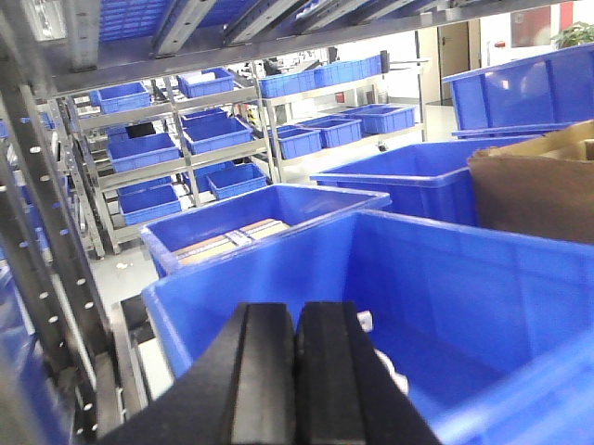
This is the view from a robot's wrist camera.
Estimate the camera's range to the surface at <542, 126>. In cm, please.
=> 108.4 centimetres.
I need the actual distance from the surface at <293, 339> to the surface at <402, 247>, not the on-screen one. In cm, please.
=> 51.1 centimetres.
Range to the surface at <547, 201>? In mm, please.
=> 656 millimetres.
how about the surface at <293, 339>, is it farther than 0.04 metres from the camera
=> Yes.
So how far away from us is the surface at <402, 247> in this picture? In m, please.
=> 0.592 metres.
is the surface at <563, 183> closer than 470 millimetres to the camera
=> No.
